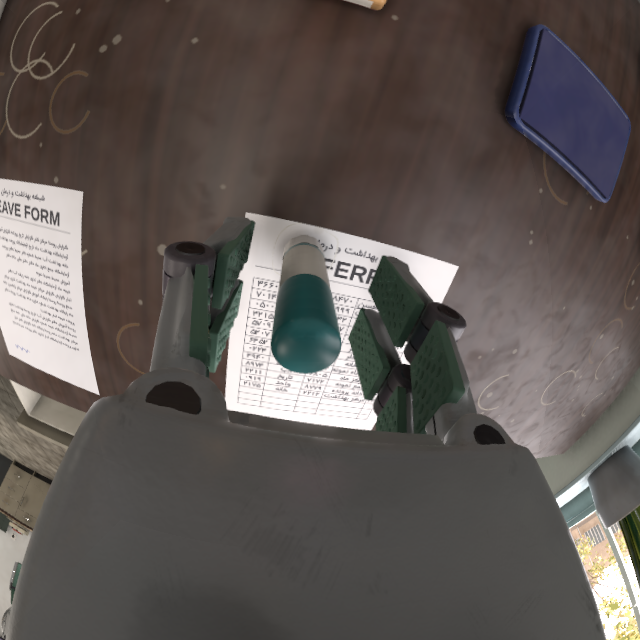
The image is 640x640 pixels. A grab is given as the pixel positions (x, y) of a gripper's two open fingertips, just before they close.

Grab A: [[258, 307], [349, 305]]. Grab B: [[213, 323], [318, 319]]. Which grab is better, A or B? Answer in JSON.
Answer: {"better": "A", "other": "finger_hits_object"}

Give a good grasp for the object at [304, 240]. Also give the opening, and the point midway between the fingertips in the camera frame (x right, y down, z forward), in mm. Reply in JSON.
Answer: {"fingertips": [[249, 305], [358, 303]], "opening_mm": 47, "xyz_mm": [-7, -7, 125]}

